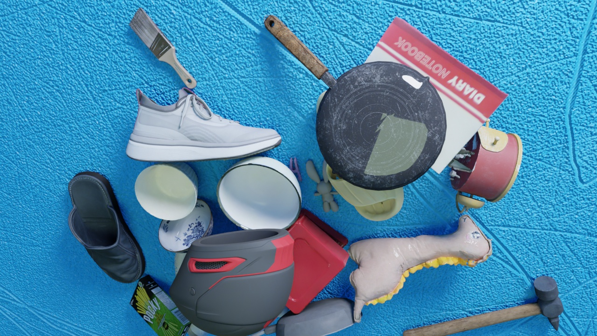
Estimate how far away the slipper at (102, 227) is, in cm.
86.3
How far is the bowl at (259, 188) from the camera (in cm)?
78.1
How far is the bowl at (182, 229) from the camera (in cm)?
83.0
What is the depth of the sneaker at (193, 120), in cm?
74.2
